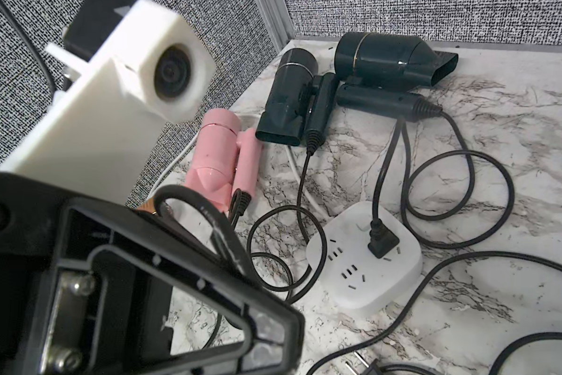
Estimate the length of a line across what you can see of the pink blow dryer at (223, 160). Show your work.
Physical size ≈ 9.7 cm
Edge pixels: (194, 152), (257, 170)
Size in the image = sqrt((257 - 194)^2 + (170 - 152)^2) = 66 px
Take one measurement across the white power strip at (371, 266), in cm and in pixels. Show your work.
Physical size ≈ 10.4 cm
Edge pixels: (335, 217), (395, 298)
Size in the image = sqrt((395 - 335)^2 + (298 - 217)^2) = 101 px
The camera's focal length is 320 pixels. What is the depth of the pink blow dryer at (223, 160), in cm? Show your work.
Distance from the camera = focal length * physical size / size in the image = 320 * 9.7 / 66 = 47.0 cm
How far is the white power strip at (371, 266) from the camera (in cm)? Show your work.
Distance from the camera = focal length * physical size / size in the image = 320 * 10.4 / 101 = 33.0 cm
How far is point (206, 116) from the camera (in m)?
0.52
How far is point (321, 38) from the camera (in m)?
0.69
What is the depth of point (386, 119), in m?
0.45
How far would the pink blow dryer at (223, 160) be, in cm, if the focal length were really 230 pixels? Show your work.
Distance from the camera = focal length * physical size / size in the image = 230 * 9.7 / 66 = 33.8 cm
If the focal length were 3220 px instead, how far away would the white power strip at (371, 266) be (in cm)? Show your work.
Distance from the camera = focal length * physical size / size in the image = 3220 * 10.4 / 101 = 331.6 cm
